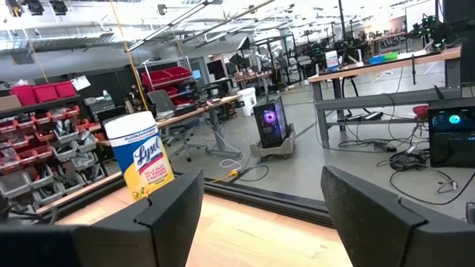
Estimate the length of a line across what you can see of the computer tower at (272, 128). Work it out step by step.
Real span ≈ 47.8 cm
Endpoints: (267, 103), (277, 146)
Apparent span = √((277 - 267)² + (146 - 103)²) = 44 px
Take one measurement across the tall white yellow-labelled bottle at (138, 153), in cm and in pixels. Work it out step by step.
Real span ≈ 9.8 cm
Endpoints: (118, 162), (162, 145)
Apparent span = √((162 - 118)² + (162 - 145)²) = 47 px
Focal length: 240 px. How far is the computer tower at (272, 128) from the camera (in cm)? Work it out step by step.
Depth = focal length × real span / apparent span = 240 × 47.8 / 44 = 260.7 cm
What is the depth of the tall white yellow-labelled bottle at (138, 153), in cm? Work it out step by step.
Depth = focal length × real span / apparent span = 240 × 9.8 / 47 = 50.0 cm
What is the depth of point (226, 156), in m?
3.130
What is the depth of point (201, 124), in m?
4.469
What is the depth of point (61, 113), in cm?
189.8
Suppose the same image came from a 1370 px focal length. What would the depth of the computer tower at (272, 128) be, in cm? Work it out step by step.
Depth = focal length × real span / apparent span = 1370 × 47.8 / 44 = 1488.3 cm
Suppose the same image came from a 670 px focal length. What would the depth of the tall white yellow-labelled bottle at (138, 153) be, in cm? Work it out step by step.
Depth = focal length × real span / apparent span = 670 × 9.8 / 47 = 139.7 cm
